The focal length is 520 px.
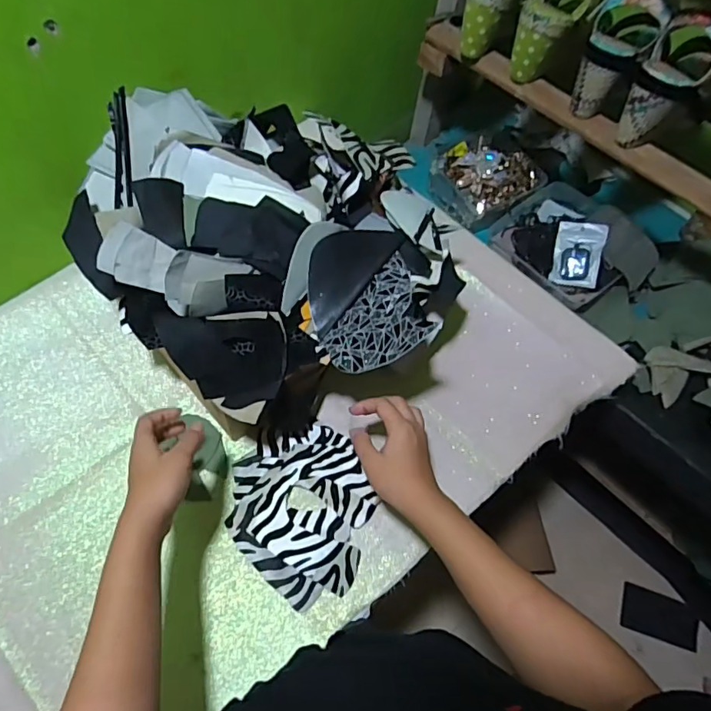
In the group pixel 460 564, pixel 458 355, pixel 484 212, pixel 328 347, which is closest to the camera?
pixel 460 564

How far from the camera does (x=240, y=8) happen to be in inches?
25.80

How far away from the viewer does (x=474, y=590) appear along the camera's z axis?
41.9 centimetres

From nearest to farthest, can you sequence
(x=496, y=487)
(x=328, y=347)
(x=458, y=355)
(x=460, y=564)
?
(x=460, y=564) < (x=328, y=347) < (x=496, y=487) < (x=458, y=355)

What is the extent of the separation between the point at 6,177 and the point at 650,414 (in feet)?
2.99

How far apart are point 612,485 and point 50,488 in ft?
3.56

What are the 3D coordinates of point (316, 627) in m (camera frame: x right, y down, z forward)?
(-0.042, 0.284, 0.516)

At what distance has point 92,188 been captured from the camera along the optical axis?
1.738 ft

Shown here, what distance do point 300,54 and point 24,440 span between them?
65.3cm

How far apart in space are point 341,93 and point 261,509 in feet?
2.29

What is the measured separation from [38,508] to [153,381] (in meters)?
0.20

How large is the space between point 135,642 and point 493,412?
0.47 meters

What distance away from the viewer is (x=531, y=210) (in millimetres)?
938

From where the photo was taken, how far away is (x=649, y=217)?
3.403 feet

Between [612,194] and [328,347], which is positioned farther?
[612,194]

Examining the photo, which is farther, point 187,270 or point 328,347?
point 328,347

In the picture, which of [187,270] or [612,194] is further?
[612,194]

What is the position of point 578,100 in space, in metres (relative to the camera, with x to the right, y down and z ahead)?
(0.278, -0.321, 0.714)

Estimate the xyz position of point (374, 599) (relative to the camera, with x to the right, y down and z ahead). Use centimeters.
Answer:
(1.9, 25.9, 53.2)

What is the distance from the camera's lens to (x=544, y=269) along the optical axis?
0.85 meters

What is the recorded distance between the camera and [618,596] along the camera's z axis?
1276 millimetres

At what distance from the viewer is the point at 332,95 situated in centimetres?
88.6

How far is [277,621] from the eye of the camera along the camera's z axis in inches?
20.21
